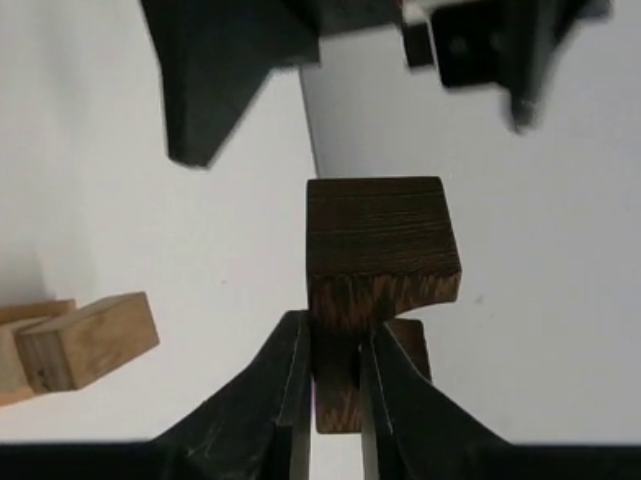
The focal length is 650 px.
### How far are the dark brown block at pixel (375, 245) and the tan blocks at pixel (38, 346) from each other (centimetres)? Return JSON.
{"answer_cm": 21.8}

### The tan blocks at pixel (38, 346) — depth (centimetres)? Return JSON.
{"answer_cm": 29.3}

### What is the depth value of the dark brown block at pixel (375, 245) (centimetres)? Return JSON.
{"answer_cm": 13.1}

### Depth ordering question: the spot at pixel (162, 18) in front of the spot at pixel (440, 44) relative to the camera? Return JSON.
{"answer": true}

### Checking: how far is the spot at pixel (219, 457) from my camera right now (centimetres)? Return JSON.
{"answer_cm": 7.2}

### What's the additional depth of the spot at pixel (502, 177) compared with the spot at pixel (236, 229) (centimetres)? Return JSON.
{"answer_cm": 14.8}

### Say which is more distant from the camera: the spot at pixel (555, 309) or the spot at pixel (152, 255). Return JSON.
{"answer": "spot at pixel (555, 309)"}

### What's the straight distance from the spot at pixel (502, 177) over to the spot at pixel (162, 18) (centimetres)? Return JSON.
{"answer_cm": 57.5}

